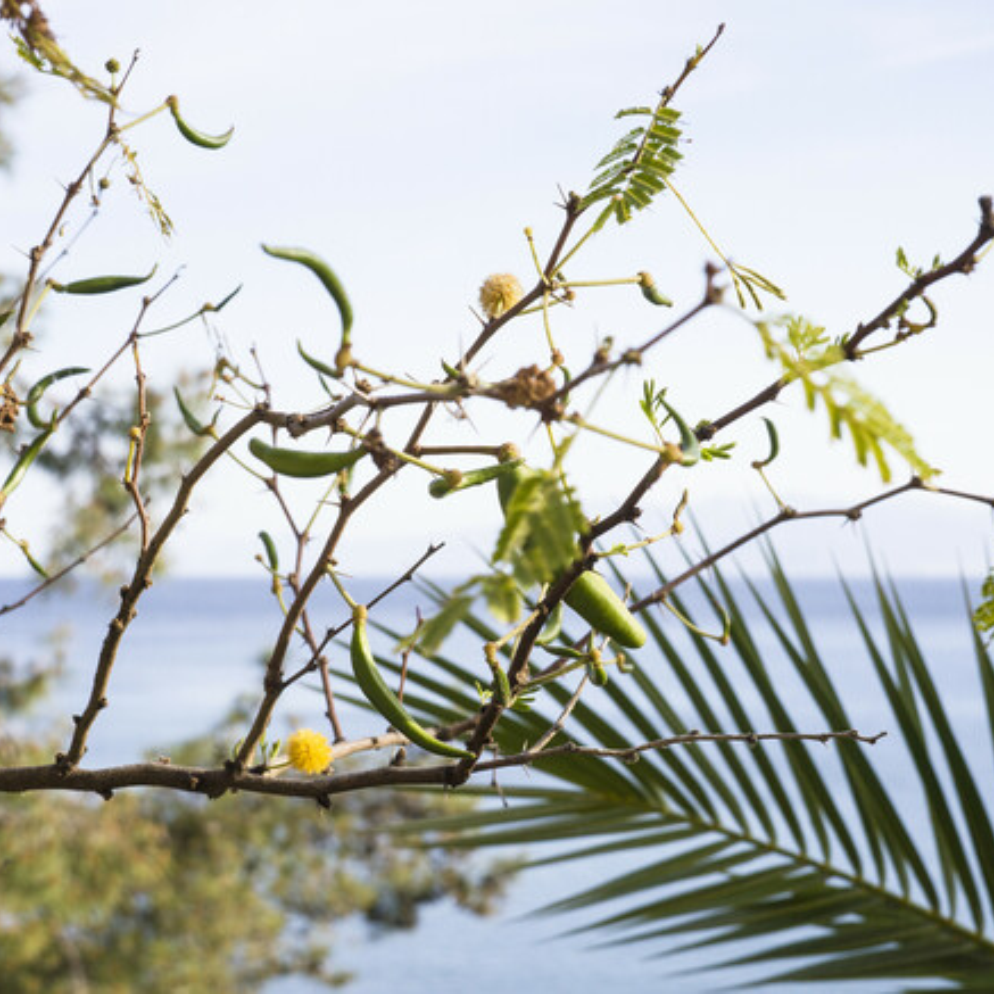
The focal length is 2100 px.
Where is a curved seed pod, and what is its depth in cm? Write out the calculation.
Location: (587, 587)
Opposite edges: (501, 476), (633, 647)
Size in pixels = √((633 - 501)² + (647 - 476)²) = 216 px
Real size ≈ 5.4 cm
Depth = focal length · real size / size in pixels = 2100 · 5.4 / 216 = 52.5 cm
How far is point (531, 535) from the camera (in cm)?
44.2
